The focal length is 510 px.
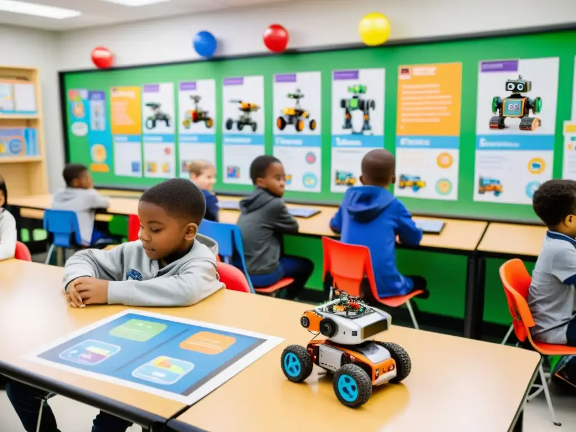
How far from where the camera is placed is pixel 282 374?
1156 mm

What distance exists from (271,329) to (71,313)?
2.03 ft

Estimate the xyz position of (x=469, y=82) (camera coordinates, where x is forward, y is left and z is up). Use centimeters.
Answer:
(349, -125, 92)

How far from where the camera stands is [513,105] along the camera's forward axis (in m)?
1.36

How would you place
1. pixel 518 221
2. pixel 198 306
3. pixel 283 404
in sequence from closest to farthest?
pixel 283 404
pixel 198 306
pixel 518 221

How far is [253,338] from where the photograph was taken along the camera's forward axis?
1.34m

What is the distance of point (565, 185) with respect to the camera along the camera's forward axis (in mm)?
2240

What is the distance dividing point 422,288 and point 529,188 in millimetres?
1152

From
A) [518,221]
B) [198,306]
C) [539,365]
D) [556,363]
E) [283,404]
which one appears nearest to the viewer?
[283,404]

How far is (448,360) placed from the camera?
123 cm

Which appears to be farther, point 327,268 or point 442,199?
point 442,199

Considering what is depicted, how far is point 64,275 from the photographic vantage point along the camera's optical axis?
5.72ft

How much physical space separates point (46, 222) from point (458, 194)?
3128mm

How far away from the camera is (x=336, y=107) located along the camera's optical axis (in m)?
4.04

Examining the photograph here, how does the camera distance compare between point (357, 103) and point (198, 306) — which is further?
point (357, 103)

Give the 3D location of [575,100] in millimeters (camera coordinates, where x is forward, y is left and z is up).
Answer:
(3188, -1799, 721)

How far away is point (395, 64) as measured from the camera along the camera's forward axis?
3736mm

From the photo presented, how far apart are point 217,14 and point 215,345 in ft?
12.7

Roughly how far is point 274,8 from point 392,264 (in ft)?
8.40

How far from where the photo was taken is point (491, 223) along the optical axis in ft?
11.6

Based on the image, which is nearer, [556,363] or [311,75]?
[556,363]

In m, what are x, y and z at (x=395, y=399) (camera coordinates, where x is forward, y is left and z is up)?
(1.05, -0.22, -0.38)

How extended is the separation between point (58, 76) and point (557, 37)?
498 centimetres
